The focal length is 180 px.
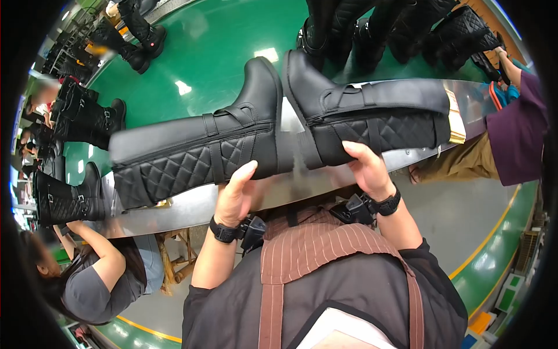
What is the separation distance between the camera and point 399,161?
1.213 feet

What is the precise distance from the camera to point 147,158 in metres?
0.200

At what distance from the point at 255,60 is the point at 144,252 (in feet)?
2.702

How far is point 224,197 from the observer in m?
0.253

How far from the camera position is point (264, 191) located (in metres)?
0.471

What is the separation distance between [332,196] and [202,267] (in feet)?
1.156

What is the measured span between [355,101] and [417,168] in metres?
1.150

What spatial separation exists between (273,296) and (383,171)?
0.226 metres

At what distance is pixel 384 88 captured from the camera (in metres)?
0.209

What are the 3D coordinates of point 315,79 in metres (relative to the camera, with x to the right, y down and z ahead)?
(0.047, -0.137, 0.235)

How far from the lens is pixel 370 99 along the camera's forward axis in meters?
0.211

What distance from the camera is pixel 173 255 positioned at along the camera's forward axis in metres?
1.063

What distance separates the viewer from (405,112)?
21.1 cm

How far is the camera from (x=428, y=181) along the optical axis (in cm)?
87.0

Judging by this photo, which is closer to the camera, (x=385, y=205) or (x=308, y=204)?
(x=385, y=205)

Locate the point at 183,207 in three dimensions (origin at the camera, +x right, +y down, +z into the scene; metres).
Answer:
(-0.249, 0.089, 0.386)

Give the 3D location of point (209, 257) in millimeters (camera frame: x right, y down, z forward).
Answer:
(-139, 161, 285)

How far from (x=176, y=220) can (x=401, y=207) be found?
50.4 centimetres

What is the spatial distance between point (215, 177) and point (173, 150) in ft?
0.243
